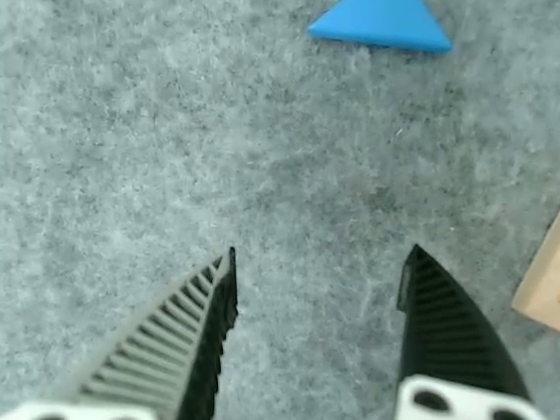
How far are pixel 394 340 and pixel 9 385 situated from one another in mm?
137

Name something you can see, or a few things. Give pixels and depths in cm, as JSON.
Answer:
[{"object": "blue triangle", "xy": [383, 15], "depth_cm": 13.8}]

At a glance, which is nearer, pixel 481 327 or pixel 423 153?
pixel 481 327

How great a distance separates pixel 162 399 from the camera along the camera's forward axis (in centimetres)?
7.8

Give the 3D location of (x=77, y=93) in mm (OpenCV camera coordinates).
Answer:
(-65, -38, 143)

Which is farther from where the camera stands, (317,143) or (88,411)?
(317,143)

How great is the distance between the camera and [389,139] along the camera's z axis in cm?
15.2

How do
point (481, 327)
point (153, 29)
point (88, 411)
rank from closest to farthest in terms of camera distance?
1. point (88, 411)
2. point (481, 327)
3. point (153, 29)

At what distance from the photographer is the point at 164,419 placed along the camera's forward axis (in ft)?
0.241

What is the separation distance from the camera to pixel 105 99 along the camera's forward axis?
0.144 metres

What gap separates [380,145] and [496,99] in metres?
0.041

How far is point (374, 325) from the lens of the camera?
6.33 inches

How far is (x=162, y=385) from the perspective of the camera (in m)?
0.081

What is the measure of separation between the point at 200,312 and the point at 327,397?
0.085 metres

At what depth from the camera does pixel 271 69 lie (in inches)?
5.79

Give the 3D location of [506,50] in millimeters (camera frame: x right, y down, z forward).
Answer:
(75, -53, 149)

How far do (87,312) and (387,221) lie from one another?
0.108 m

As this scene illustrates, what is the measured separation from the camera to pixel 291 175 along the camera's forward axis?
5.96 inches
